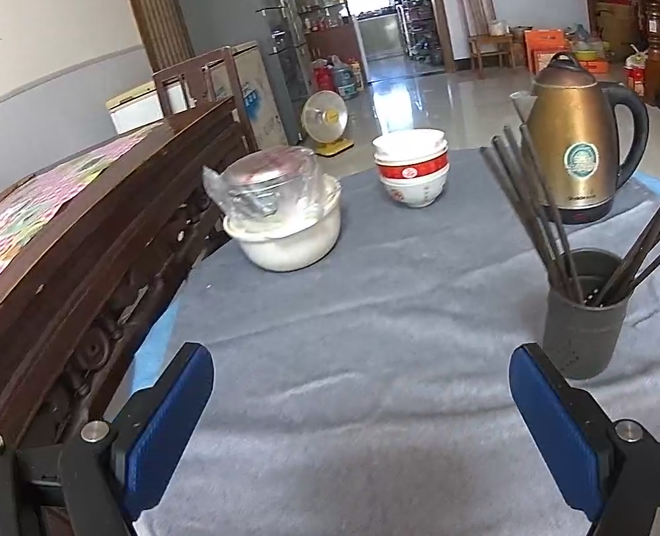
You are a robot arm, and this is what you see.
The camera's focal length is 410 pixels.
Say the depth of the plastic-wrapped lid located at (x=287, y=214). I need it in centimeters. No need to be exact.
approx. 53 cm

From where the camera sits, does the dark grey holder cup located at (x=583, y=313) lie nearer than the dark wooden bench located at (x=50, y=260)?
yes

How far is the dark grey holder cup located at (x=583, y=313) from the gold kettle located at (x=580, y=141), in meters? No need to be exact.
approx. 0.29 m

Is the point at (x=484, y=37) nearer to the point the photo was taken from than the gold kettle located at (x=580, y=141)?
no

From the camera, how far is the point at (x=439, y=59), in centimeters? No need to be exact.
approx. 424 cm

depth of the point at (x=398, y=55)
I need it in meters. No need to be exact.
approx. 4.39 m

